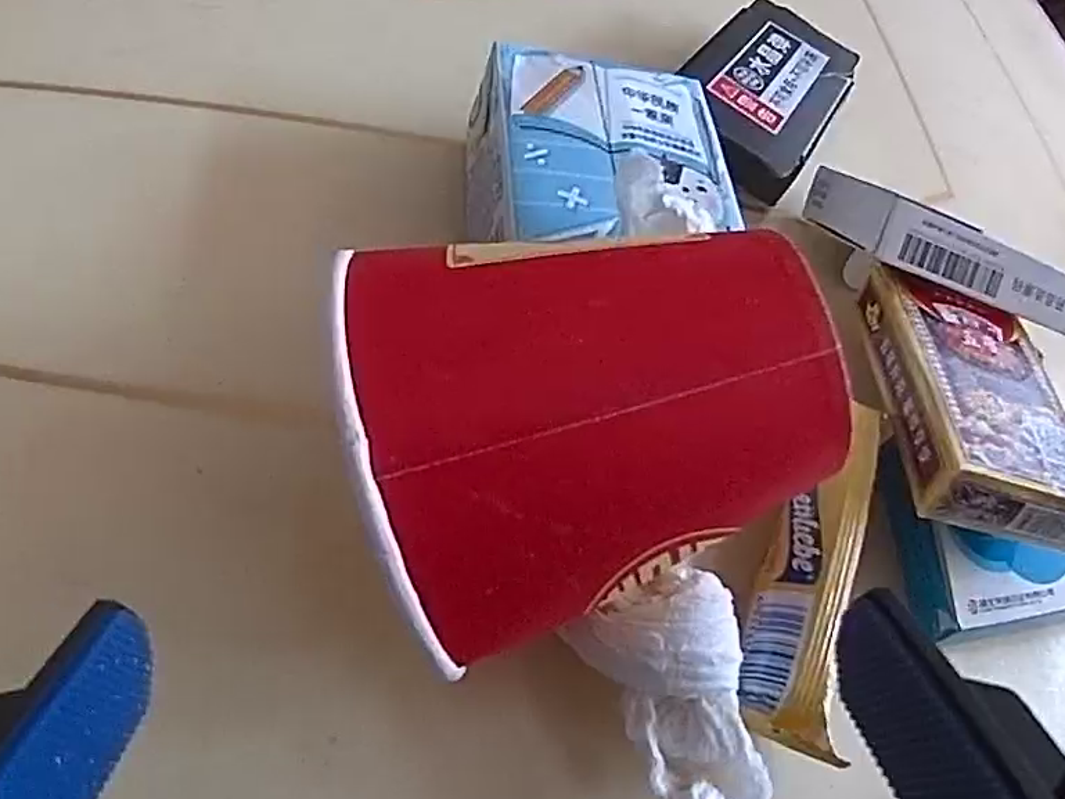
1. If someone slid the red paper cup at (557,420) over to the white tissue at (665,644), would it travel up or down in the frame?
Down
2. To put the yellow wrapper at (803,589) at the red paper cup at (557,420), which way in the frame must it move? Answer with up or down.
Up
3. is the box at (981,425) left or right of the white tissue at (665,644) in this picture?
Right
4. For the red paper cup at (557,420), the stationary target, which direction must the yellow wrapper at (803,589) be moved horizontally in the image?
Left
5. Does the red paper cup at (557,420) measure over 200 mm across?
Nope
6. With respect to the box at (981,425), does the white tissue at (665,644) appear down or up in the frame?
Down
